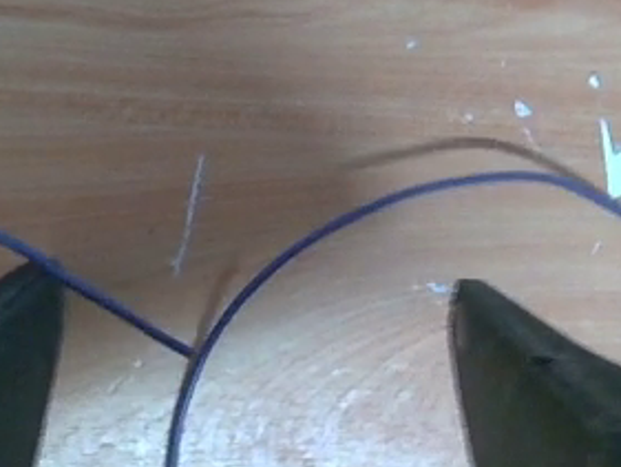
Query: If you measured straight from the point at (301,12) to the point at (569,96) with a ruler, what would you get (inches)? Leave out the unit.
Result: 2.4
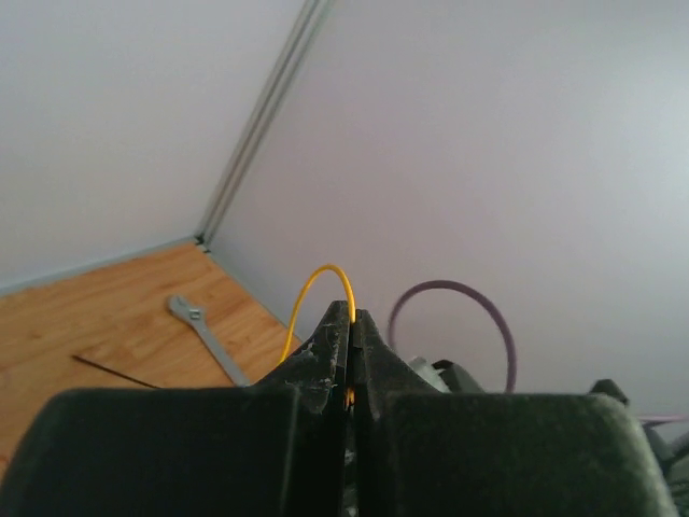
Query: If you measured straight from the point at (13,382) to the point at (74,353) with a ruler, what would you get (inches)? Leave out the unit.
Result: 3.3
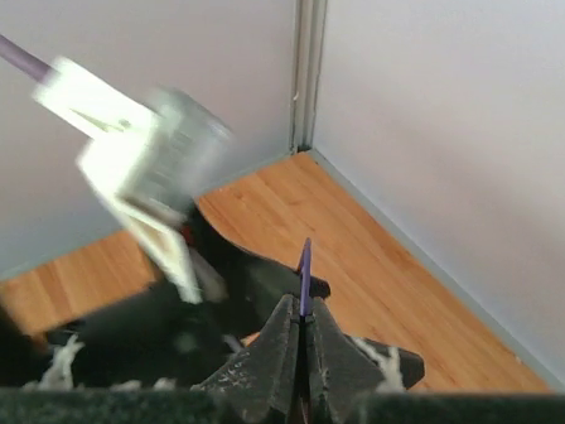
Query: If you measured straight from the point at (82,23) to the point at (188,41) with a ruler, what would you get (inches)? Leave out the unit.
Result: 5.3
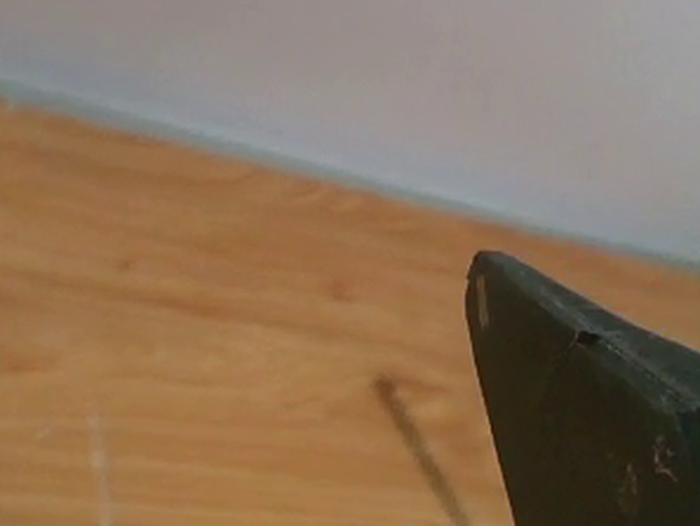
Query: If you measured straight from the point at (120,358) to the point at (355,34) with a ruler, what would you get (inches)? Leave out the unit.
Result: 9.6
